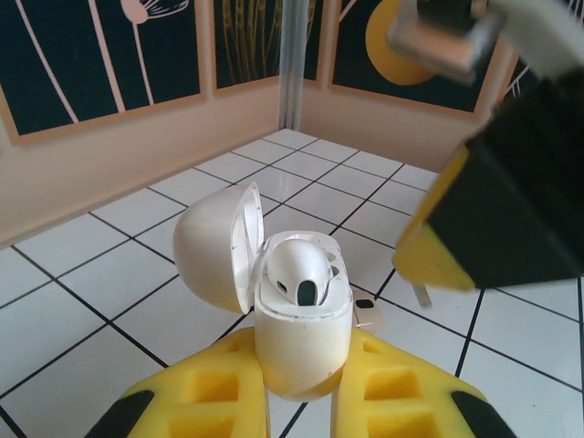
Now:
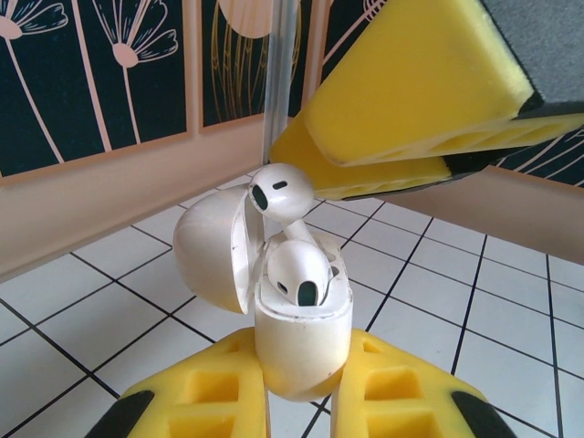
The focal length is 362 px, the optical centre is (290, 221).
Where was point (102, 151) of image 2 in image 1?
[116, 111]
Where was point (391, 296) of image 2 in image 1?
hidden
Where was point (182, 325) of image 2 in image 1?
hidden
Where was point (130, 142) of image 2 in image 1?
[144, 103]
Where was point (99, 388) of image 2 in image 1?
[119, 335]
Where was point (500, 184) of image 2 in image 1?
hidden
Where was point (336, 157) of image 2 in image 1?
moved
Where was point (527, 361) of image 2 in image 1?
[551, 317]
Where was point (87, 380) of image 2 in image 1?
[105, 328]
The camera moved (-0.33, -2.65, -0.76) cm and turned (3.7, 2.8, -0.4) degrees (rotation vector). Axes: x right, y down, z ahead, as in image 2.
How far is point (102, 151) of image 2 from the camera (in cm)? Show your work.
In image 1: (116, 111)
Lens distortion: small
Without the rotation = (116, 111) rotated by (-3.7, -2.8, 0.4) degrees = (98, 132)
Parallax in y = 132 − 151 = -19 px
Pixels from centre = 132 − 221 = -89 px
Depth = (focal length × move down − pixels from centre × move ahead) / parallax = (362 × (-2.65) − (-89) × (-0.76)) / (-19) = (-959.3 − 67.64) / (-19) = -1026.94 / (-19) = 54.0 cm
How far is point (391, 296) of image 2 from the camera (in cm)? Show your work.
In image 1: hidden, so can't triangulate
Depth ≈ 49.1 cm
